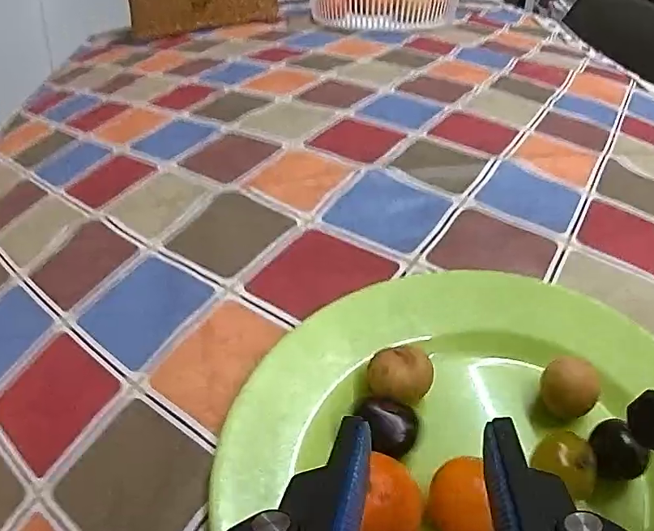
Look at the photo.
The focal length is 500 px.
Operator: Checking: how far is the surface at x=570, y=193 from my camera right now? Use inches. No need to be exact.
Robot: The depth is 14 inches.
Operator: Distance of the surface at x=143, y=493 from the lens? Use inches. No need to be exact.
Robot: Looks like 8 inches.
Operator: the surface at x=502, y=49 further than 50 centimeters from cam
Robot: yes
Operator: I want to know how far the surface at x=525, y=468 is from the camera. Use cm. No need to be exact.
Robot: Maybe 9 centimeters.
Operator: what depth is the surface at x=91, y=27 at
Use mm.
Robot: About 1590 millimeters from the camera.
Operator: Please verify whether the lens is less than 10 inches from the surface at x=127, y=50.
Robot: no
